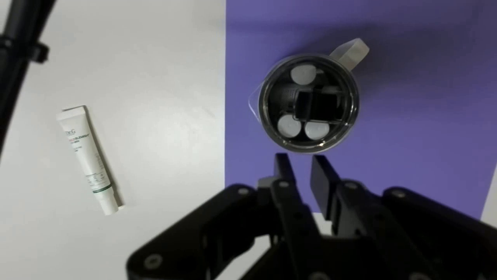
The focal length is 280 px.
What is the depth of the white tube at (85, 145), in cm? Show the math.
Physical size ≈ 14.2 cm
Edge pixels: (68, 110), (117, 210)
Apparent size = sqrt((117 - 68)^2 + (210 - 110)^2) = 111 px
Distance = focal length * physical size / apparent size = 280 * 14.2 / 111 = 35.8 cm
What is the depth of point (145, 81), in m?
0.34
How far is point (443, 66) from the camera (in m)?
0.32
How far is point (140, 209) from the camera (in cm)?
39.3
